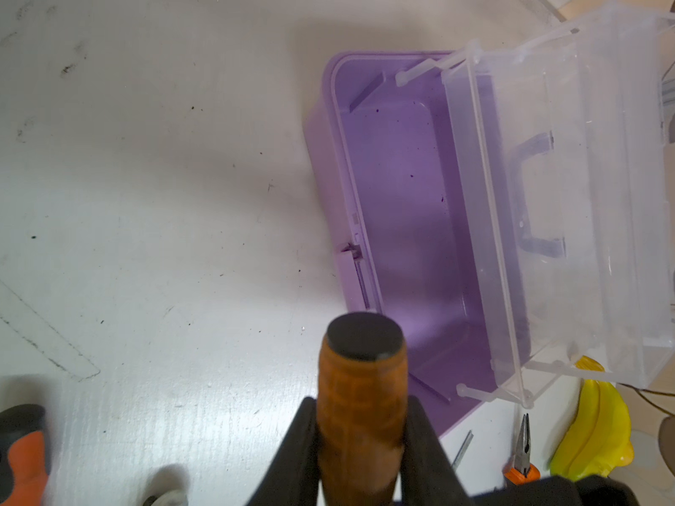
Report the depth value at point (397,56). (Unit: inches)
Depth: 7.3 in.

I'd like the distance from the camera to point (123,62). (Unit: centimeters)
It's roughly 19.0 cm from the lens.

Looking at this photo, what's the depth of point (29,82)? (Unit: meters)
The camera is 0.174 m from point (29,82).

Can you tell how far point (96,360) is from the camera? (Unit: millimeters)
About 191 mm from the camera.

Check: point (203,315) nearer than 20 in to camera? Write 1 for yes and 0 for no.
1

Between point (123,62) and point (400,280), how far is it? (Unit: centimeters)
That's roughly 25.7 cm.

